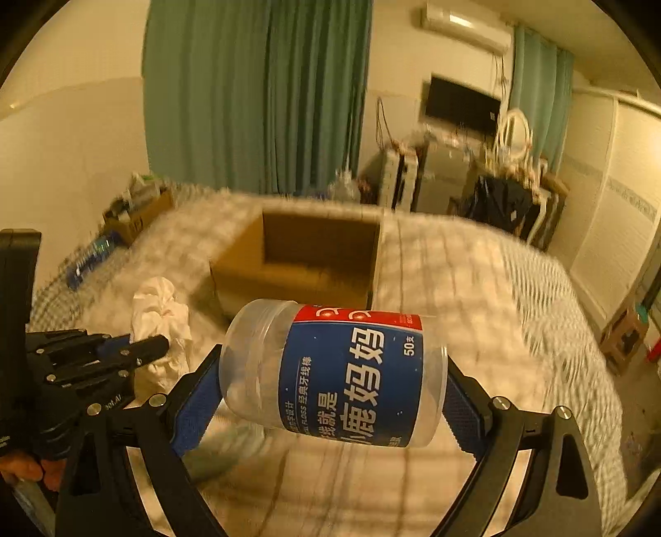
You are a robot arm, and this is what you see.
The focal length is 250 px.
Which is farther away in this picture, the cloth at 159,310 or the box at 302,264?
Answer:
The box
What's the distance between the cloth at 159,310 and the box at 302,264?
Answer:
33.6 cm
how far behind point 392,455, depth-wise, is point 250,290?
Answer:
17.0 cm
